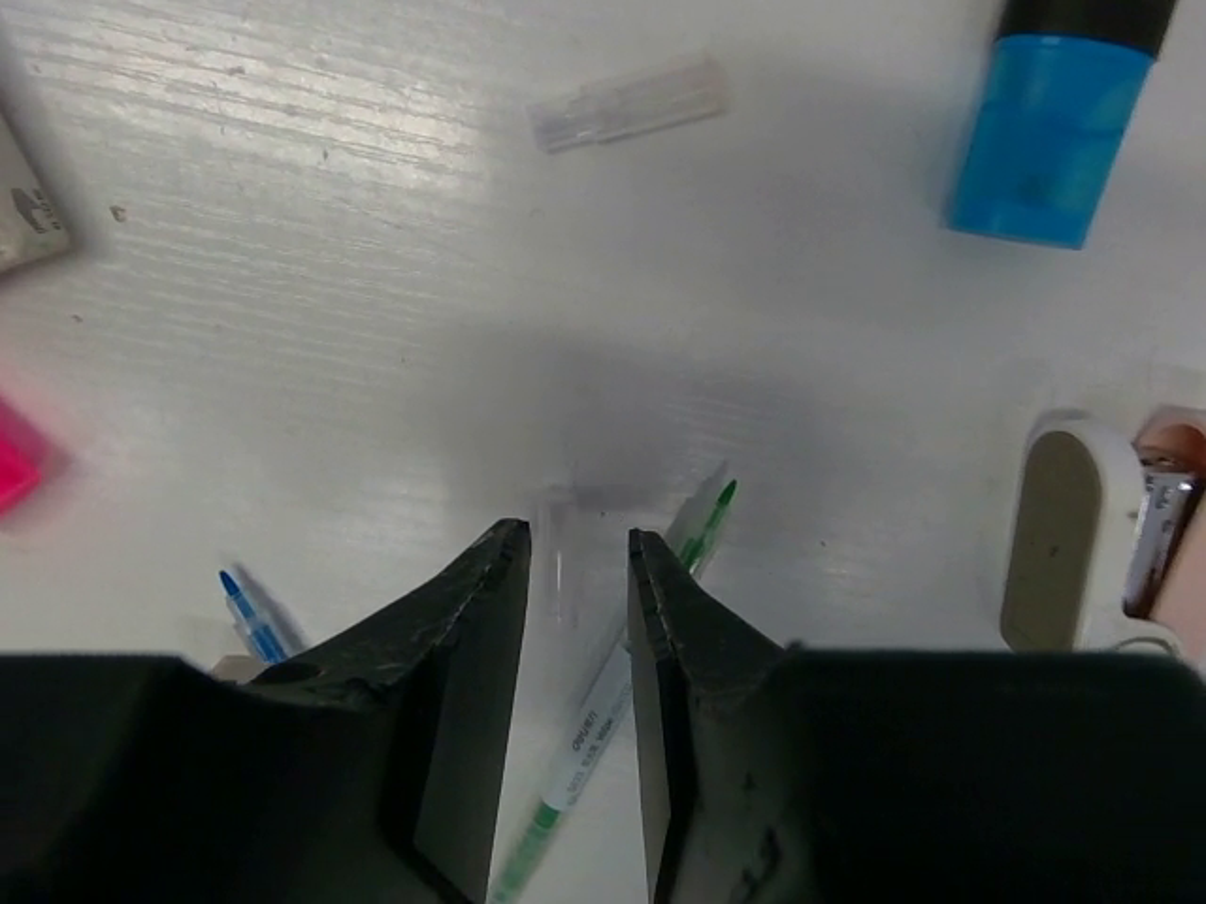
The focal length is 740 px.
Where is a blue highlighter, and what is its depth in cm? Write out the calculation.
Location: (1075, 61)
Opposite edges: (985, 93), (1123, 131)
Size in the image = √((1123 - 985)² + (131 - 93)²) = 143 px
True size ≈ 2.4 cm
Depth = focal length · true size / size in the image = 740 · 2.4 / 143 = 12.4 cm
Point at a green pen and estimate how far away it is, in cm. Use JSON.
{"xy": [609, 697], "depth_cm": 17.9}
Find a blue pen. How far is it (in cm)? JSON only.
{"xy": [253, 626], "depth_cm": 16.3}
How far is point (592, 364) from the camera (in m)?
0.151
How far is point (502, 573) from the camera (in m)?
0.118
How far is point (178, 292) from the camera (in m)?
0.141
